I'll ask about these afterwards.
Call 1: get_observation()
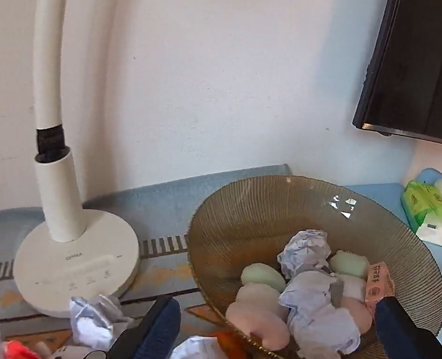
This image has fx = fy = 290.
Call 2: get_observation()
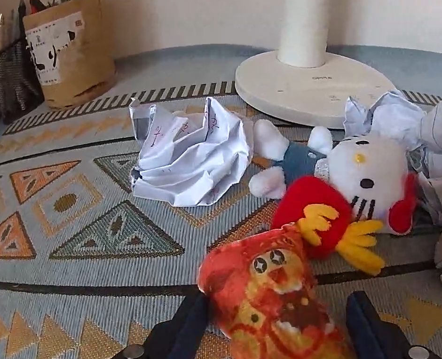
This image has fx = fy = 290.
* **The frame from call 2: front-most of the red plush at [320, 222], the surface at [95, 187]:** the red plush at [320, 222]
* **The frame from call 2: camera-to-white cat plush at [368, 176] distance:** 4.9 inches
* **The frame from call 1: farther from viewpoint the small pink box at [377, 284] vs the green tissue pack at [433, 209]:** the green tissue pack
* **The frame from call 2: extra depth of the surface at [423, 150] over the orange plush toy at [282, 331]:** 1.7 inches
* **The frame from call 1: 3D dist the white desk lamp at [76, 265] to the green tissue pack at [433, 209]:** 20.8 inches
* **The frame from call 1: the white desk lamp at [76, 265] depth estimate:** 10.8 inches
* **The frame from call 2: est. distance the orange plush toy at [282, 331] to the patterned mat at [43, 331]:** 4.9 inches
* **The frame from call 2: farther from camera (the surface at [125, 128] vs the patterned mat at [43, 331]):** the surface at [125, 128]
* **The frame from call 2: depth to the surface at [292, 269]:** 4.1 inches
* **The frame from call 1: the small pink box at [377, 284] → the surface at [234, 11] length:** 14.0 inches
